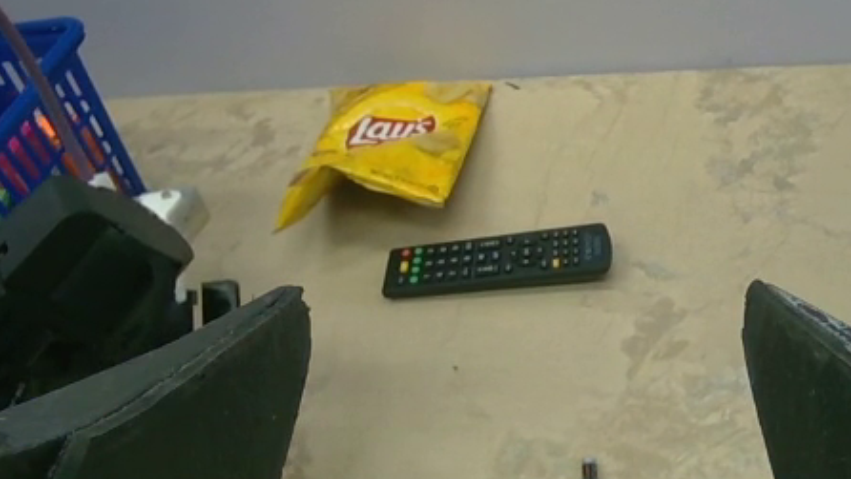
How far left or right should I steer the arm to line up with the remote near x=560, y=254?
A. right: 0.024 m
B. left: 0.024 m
A

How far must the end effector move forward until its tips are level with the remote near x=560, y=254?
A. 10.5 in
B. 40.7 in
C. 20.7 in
A

